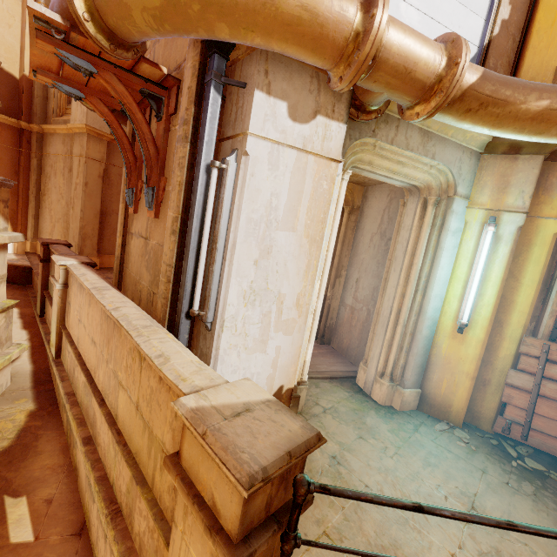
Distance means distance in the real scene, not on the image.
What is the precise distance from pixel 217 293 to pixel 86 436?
2.69 m

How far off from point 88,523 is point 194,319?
122 inches

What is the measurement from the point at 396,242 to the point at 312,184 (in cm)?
220

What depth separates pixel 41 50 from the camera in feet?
9.62

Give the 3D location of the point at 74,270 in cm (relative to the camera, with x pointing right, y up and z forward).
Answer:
(-329, 13, 450)

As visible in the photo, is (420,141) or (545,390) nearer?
(420,141)

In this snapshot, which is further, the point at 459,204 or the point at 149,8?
the point at 459,204

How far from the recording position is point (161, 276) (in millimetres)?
3074

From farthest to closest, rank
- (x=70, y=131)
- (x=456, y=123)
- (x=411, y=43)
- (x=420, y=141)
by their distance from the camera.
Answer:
(x=70, y=131), (x=420, y=141), (x=456, y=123), (x=411, y=43)

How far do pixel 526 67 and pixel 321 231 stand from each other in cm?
365

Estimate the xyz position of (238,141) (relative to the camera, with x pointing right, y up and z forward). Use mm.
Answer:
(-390, 1322, 2686)

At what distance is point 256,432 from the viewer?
5.00 feet

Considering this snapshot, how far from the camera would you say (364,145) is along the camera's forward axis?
3.33m

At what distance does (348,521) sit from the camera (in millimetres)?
2383

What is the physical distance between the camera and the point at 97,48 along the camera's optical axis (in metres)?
2.71

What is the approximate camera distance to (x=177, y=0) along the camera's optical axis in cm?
208

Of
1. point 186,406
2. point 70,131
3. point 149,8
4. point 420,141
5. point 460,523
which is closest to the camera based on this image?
point 186,406

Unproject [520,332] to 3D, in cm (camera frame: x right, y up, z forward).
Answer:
(339, -76, 389)

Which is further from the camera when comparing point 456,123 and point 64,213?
point 64,213

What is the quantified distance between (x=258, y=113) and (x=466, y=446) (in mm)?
4729

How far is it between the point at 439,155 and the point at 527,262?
193 cm

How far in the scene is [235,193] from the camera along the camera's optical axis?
2.69 metres

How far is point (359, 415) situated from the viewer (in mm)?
3953
